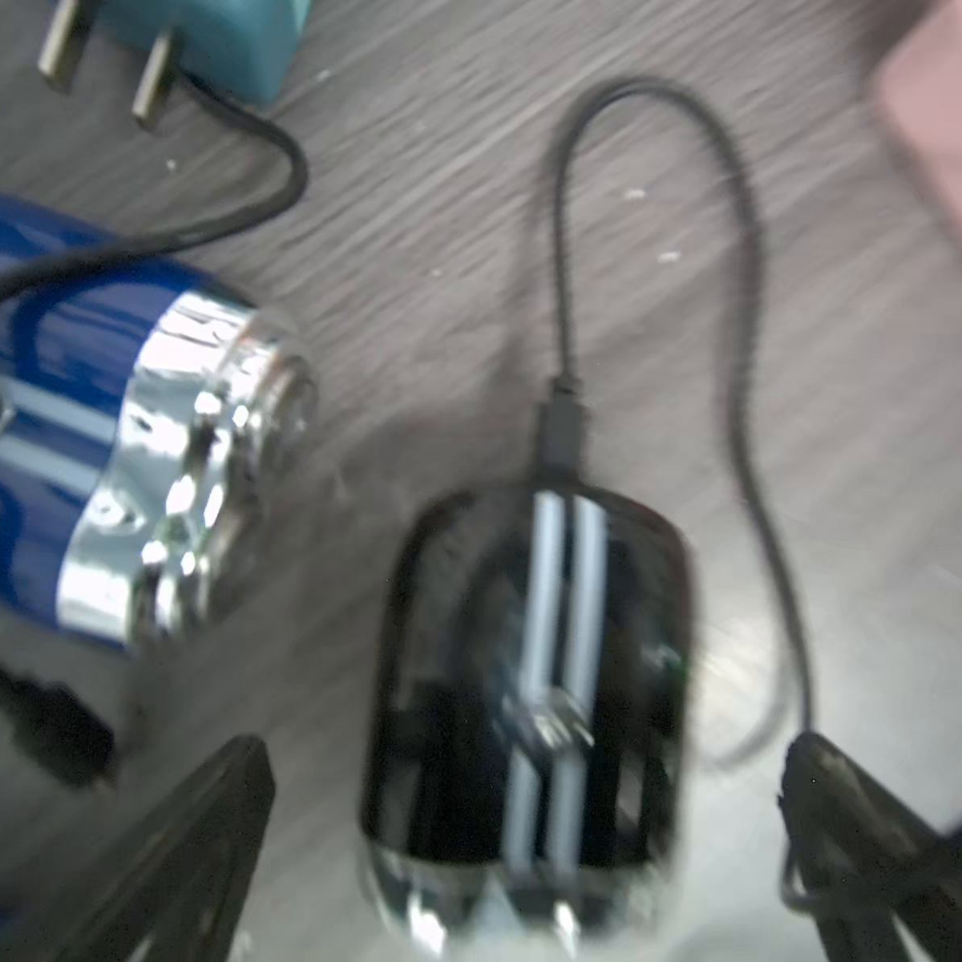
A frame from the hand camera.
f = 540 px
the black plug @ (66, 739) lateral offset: 7.3 centimeters left.
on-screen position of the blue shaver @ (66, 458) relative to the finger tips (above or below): Above.
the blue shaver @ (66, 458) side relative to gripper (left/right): Left.
